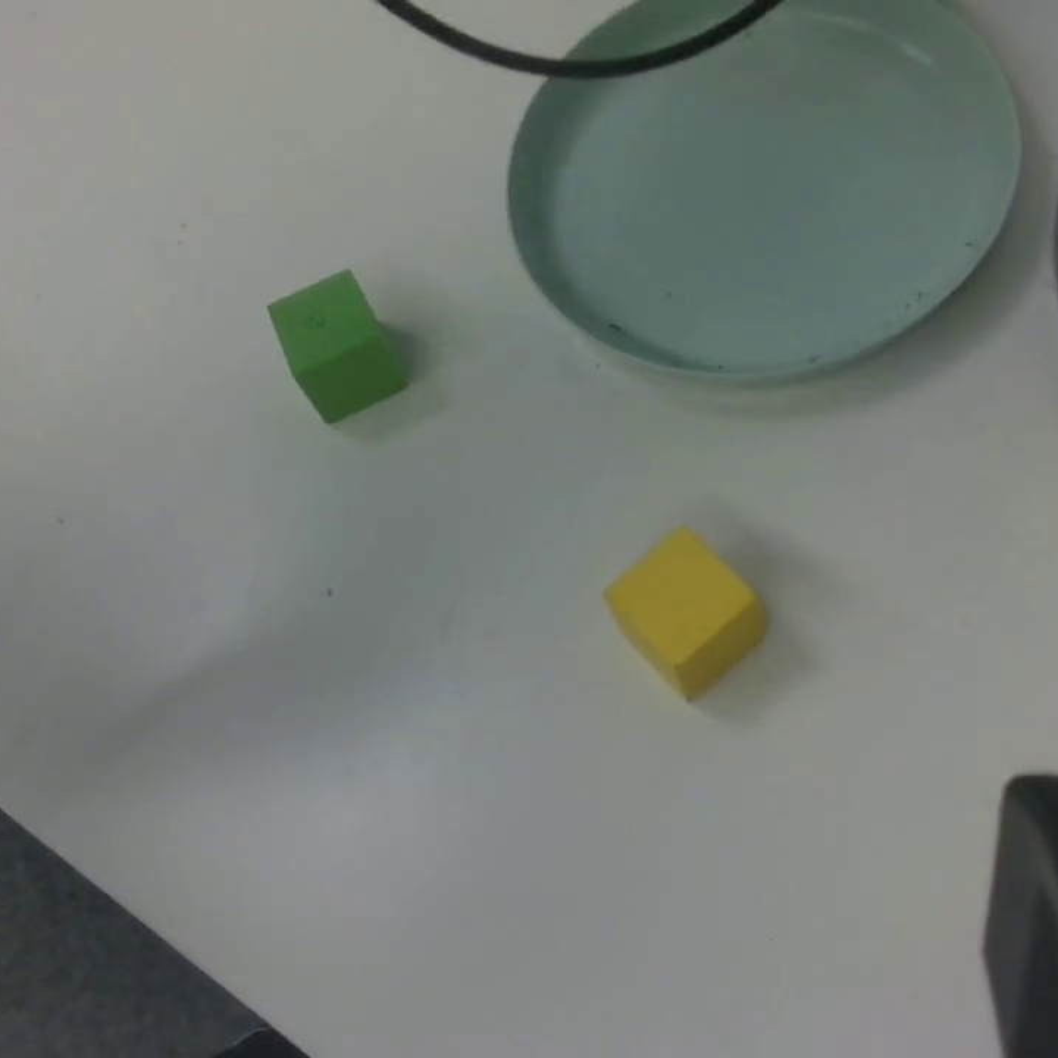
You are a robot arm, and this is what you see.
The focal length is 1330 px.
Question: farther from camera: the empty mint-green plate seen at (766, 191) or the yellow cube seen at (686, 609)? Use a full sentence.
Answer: Between the empty mint-green plate seen at (766, 191) and the yellow cube seen at (686, 609), the more distant from the lens is the empty mint-green plate.

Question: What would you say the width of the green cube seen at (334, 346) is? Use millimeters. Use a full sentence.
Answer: A gripper closing on the green cube seen at (334, 346) needs an opening of about 37 mm.

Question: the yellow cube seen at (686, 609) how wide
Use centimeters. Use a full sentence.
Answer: To fit around the yellow cube seen at (686, 609), the fingers should spread 4.5 cm.

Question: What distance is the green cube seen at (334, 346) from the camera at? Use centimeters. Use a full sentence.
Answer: Along the camera's viewing axis, the green cube seen at (334, 346) is 47.5 cm out.

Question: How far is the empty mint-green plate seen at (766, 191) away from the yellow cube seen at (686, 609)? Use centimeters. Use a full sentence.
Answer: The real-world distance between the empty mint-green plate seen at (766, 191) and the yellow cube seen at (686, 609) is approximately 18.6 cm.

